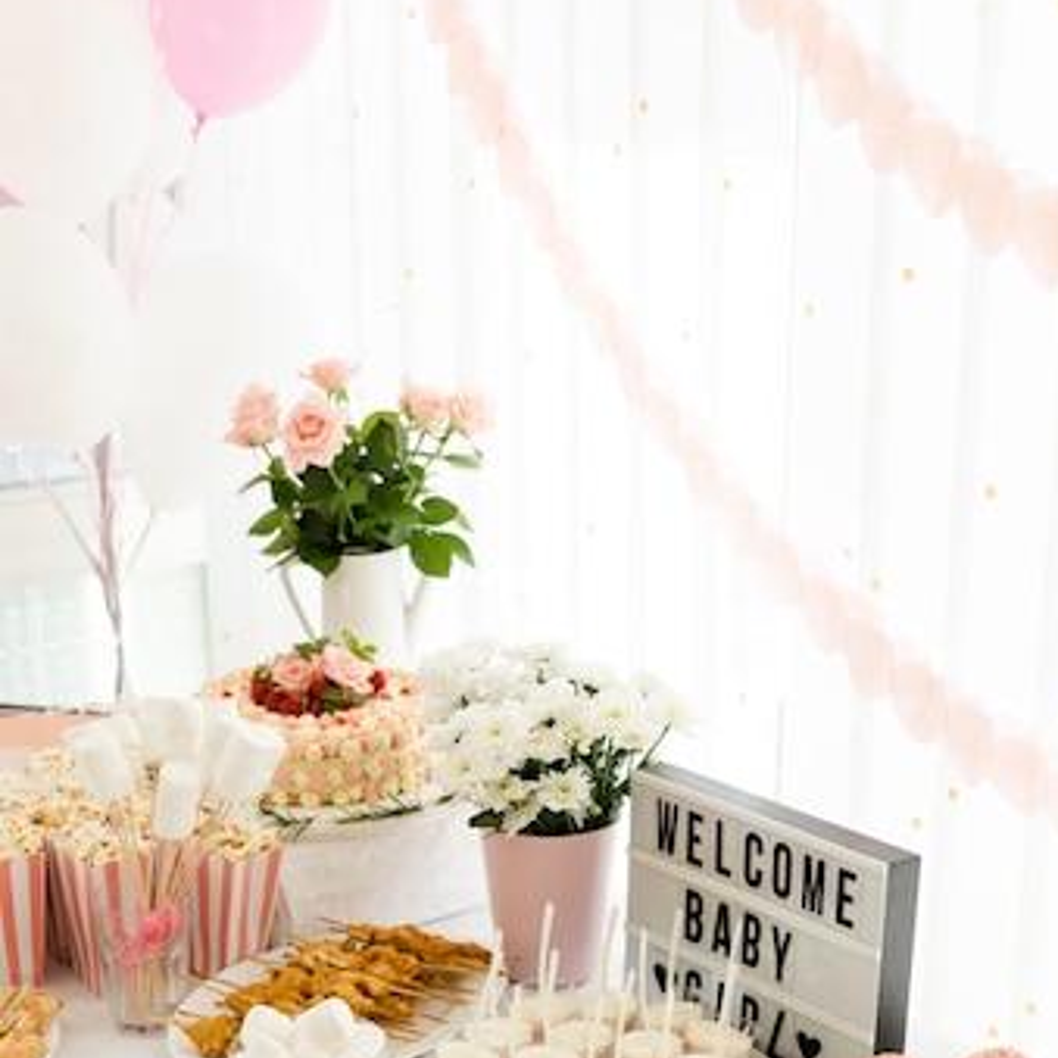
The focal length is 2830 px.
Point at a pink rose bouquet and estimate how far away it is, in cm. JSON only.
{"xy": [360, 472], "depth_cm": 278.5}
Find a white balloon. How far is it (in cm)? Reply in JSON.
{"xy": [204, 369], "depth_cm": 305.3}
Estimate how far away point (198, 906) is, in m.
2.513
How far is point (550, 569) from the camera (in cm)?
339.8
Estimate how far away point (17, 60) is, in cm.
281.3
